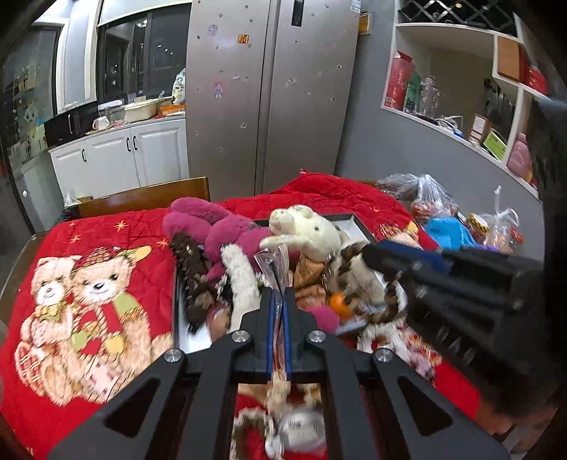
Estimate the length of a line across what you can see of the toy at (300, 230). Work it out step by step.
Physical size ~ 9.7 cm
Opposite edges: (269, 223), (340, 240)
Size in the image = sqrt((340 - 269)**2 + (240 - 223)**2) = 73 px
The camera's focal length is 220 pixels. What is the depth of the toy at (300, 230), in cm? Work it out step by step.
Depth = focal length * physical size / size in the image = 220 * 9.7 / 73 = 29.2 cm
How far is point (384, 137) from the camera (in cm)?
91.7
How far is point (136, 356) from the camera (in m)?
0.191
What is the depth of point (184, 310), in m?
0.236
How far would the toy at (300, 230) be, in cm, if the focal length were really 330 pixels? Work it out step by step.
Depth = focal length * physical size / size in the image = 330 * 9.7 / 73 = 43.8 cm
